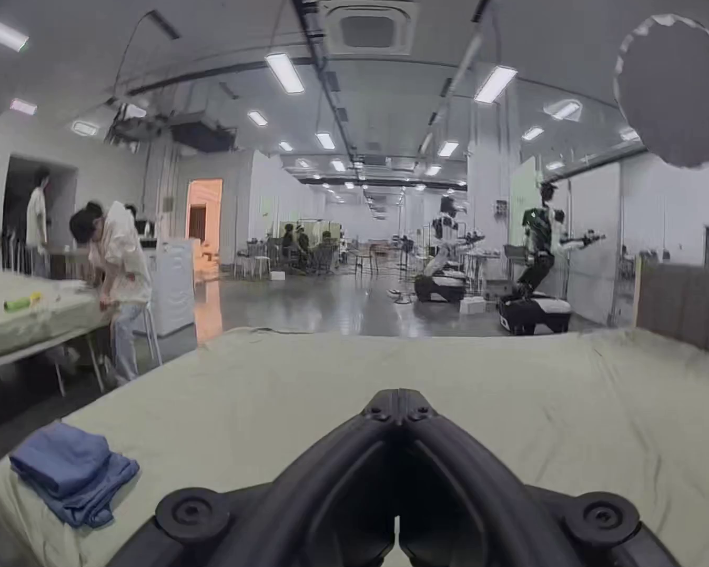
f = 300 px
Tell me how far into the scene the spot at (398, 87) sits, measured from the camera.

6.8 metres

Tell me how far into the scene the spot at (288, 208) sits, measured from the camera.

8.2 metres

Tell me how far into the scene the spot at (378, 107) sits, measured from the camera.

7.8 metres

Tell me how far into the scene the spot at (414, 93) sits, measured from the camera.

6.9 metres

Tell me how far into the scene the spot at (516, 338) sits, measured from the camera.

1.1 metres

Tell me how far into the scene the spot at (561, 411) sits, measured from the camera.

0.5 metres

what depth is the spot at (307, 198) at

8.2 metres

